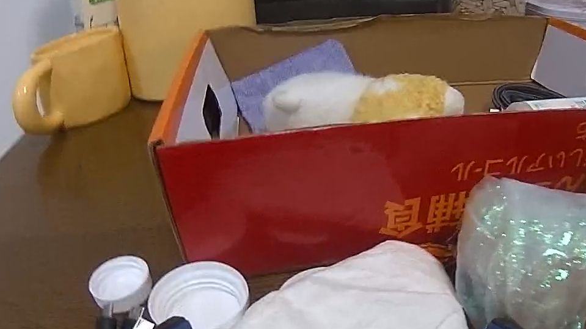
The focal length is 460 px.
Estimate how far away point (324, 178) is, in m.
0.177
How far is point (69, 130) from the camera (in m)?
0.370
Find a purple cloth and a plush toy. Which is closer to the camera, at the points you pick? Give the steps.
Purple cloth: pixel (327, 57), depth ≈ 36.1 cm
Plush toy: pixel (316, 98), depth ≈ 24.9 cm
Comparison: 24.9 < 36.1
Answer: plush toy
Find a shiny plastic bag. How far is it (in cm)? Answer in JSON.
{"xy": [533, 255], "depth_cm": 13.9}
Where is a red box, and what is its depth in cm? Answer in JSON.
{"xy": [269, 202], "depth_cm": 17.9}
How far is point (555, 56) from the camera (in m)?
0.381
